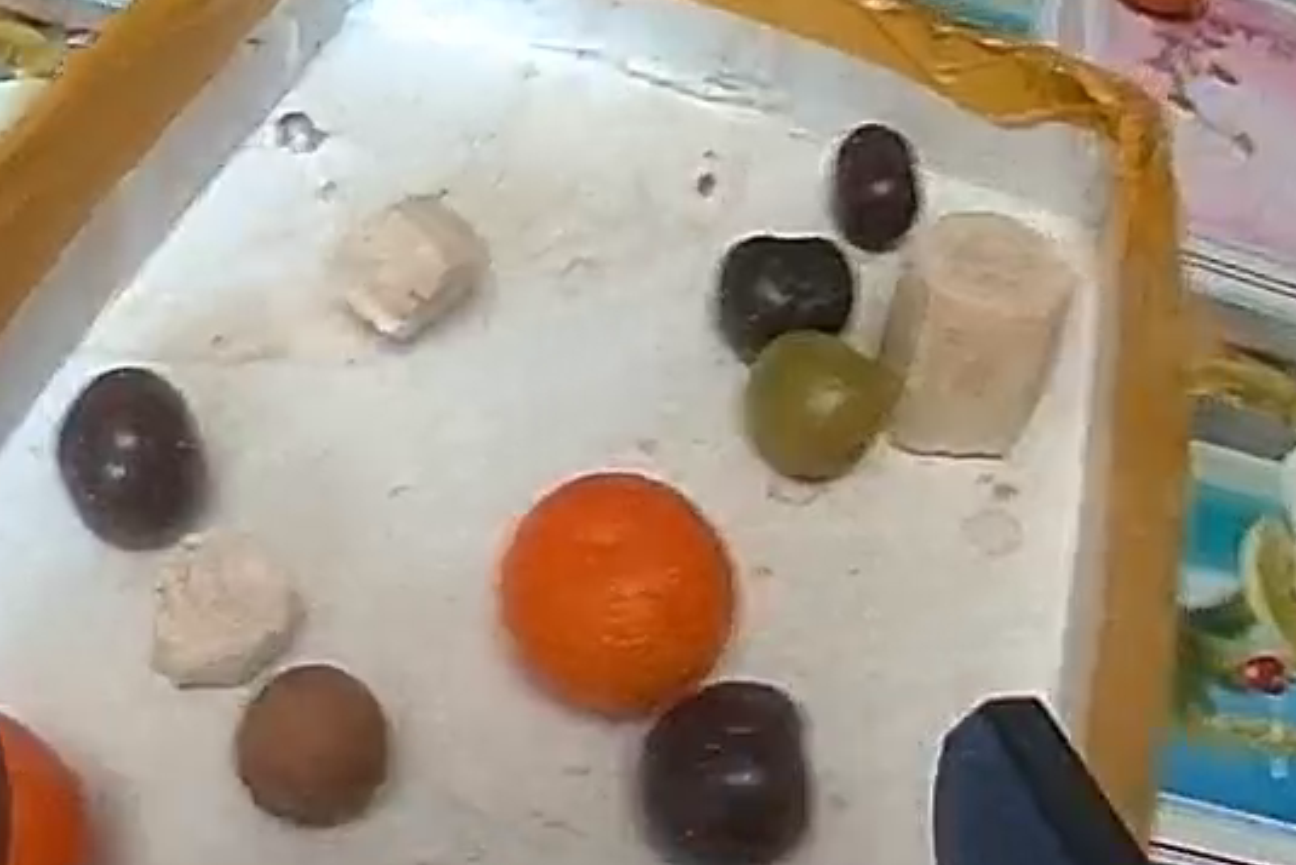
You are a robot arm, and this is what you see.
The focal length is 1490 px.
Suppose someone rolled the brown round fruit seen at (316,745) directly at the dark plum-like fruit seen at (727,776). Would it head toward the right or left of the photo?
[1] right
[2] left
1
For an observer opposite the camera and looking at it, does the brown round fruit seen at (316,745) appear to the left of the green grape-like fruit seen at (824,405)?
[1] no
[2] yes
1
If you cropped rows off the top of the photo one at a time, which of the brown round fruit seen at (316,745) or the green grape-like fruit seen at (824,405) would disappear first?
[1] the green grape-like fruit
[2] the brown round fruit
1
